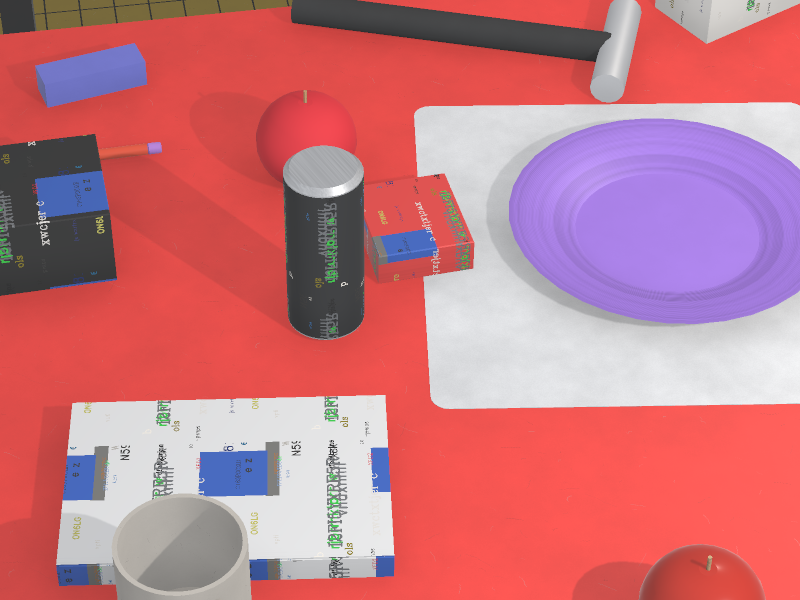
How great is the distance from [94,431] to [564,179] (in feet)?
1.37

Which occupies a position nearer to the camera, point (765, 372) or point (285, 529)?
point (285, 529)

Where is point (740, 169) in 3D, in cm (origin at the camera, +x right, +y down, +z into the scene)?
(25.5, -9.8, 157.8)

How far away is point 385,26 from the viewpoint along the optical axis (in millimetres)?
1707

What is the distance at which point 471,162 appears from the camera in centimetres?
160.0

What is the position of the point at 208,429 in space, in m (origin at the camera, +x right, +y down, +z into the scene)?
(-0.124, 0.084, 1.361)

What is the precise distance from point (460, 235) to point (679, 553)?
352 millimetres

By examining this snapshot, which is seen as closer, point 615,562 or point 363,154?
point 615,562

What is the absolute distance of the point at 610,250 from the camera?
1518 millimetres

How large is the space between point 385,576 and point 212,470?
0.433 feet

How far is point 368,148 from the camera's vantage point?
161.2 cm

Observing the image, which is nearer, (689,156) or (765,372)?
(765,372)

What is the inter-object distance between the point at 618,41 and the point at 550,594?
0.55 meters

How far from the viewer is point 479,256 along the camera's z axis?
59.78 inches

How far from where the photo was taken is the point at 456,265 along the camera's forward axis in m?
1.50

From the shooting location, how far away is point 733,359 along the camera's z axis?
4.726ft

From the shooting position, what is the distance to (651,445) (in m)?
1.38
